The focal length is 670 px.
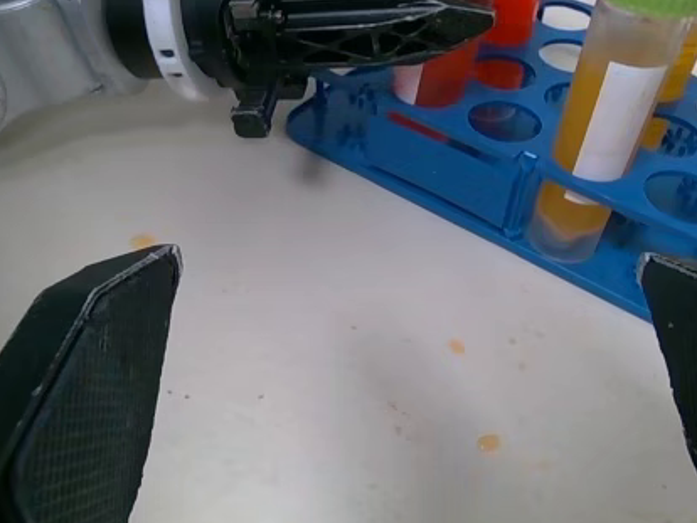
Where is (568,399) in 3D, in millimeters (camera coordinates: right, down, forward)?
(74, 46, 223)

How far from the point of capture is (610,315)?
9.78 inches

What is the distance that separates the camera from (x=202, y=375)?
22.2cm

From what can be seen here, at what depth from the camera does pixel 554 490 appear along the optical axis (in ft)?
0.66

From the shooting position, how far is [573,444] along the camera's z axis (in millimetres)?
212

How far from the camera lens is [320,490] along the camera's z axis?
0.20 m

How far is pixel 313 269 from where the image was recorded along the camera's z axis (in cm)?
25.7

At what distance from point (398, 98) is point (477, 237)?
6.6cm

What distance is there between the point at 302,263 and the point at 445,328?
0.06 m

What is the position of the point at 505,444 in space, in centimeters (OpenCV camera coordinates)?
(5.0, 5.8, 21.1)

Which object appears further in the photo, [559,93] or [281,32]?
[559,93]

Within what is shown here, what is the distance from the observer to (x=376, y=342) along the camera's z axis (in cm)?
23.5

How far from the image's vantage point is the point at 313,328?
0.780ft

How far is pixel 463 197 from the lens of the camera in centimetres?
26.5

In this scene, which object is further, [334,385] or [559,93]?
[559,93]

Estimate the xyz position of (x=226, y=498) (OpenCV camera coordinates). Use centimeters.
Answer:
(-3.5, 6.9, 19.5)

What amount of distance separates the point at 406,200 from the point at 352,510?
137 millimetres

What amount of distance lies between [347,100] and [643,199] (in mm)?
121

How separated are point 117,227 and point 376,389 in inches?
4.90

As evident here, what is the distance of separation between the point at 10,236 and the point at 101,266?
0.21m
